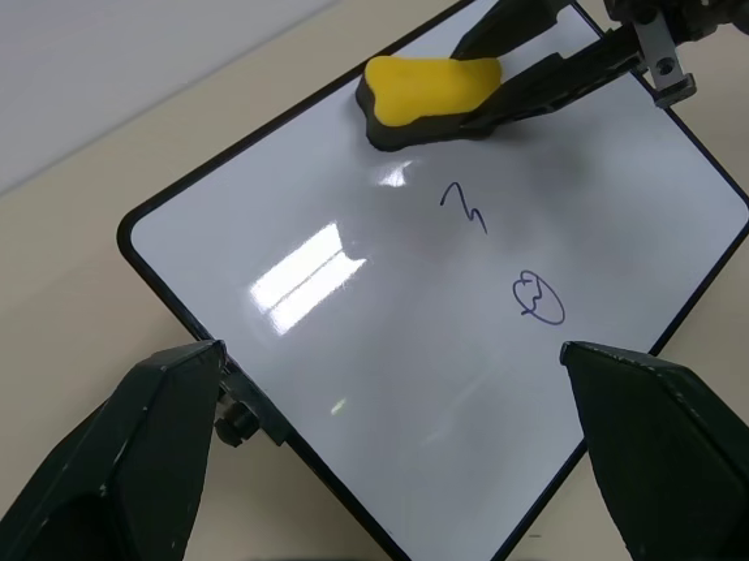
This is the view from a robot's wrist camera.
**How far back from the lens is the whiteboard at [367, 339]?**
207 mm.

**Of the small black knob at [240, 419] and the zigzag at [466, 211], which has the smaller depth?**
The small black knob.

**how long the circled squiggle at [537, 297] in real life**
29 mm.

